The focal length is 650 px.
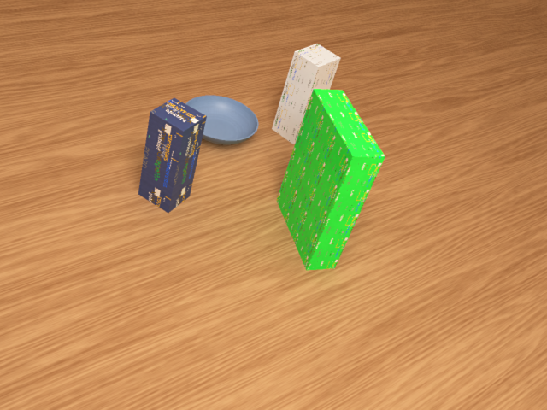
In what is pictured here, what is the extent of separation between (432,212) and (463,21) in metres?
1.128

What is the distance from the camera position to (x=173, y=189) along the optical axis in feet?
3.790

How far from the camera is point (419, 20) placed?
7.116 feet

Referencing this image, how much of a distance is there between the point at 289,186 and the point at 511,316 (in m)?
0.479

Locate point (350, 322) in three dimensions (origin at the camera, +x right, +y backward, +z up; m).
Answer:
(0.131, -1.105, -0.200)

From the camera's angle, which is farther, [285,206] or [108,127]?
[108,127]

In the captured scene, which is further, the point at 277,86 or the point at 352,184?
the point at 277,86

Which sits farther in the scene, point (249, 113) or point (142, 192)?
point (249, 113)

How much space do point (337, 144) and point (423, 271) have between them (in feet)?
1.153

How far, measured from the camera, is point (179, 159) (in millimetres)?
1113

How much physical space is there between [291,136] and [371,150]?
0.446 m

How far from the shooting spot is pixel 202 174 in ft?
4.267

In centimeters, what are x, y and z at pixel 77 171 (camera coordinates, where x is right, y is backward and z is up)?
(-37.0, -121.8, 6.4)

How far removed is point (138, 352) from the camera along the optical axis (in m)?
0.959

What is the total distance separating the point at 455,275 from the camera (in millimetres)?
1261

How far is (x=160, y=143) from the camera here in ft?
3.655

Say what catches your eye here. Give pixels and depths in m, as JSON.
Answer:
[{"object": "box", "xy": [300, 85], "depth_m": 1.377}, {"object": "bowl", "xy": [225, 119], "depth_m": 1.456}]

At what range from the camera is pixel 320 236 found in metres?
1.114
